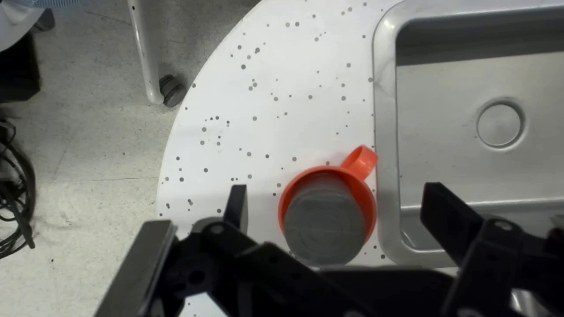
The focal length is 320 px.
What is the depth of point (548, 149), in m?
0.281
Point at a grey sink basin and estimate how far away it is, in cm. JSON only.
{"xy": [469, 54], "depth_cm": 27.3}
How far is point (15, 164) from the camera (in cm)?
80.9
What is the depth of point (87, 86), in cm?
79.0
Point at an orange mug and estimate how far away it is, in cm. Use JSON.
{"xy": [357, 166], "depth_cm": 19.3}
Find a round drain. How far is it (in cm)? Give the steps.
Position in the image: (500, 121)
Edge pixels: (483, 141), (515, 109)
Span in pixels = sqrt((515 - 483)^2 + (141 - 109)^2) = 45 px
Physical span: about 3.8 cm
Depth = focal length * physical span / span in pixels = 320 * 3.8 / 45 = 27.0 cm
